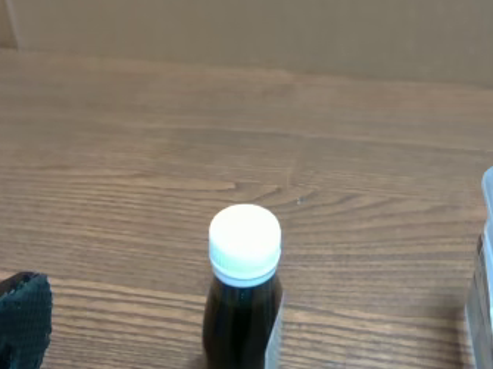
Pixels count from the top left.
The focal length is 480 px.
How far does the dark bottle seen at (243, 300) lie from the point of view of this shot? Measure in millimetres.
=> Looks like 187 millimetres.
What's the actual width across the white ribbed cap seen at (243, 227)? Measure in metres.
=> Something like 0.028 metres.
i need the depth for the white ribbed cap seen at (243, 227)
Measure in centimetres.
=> It's roughly 19.5 centimetres from the lens.
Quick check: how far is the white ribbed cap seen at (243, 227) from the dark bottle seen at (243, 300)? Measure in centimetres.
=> My estimate is 2.8 centimetres.
